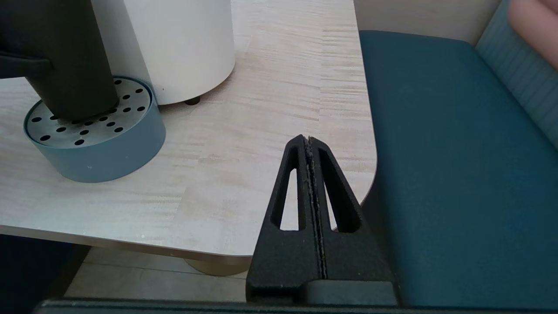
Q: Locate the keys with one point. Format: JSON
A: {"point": null}
Q: What's the range from the camera to the spot at (28, 25)? [cm] Format: JSON
A: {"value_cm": 20.2}
Q: Give a pixel on a desk, and its distance along the optical axis in cm. Format: JSON
A: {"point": [270, 108], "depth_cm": 35.7}
